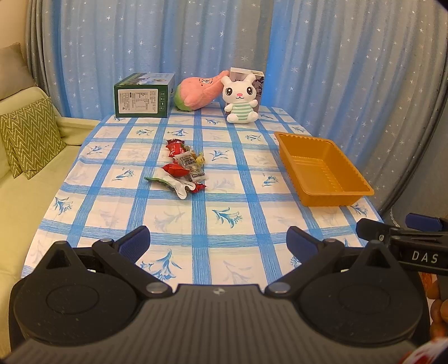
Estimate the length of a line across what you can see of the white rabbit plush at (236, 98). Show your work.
Actual size ≈ 11.4 cm
Endpoints: (224, 100), (255, 97)
Apparent size = √((255 − 224)² + (100 − 97)²) = 31 px
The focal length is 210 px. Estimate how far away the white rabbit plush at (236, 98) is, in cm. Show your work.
Depth = focal length × actual size ÷ apparent size = 210 × 11.4 ÷ 31 = 77.2 cm
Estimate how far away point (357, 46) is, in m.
0.700
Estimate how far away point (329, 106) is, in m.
0.931
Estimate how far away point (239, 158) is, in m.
0.583
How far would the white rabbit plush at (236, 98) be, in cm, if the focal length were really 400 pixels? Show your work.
Depth = focal length × actual size ÷ apparent size = 400 × 11.4 ÷ 31 = 147.1 cm
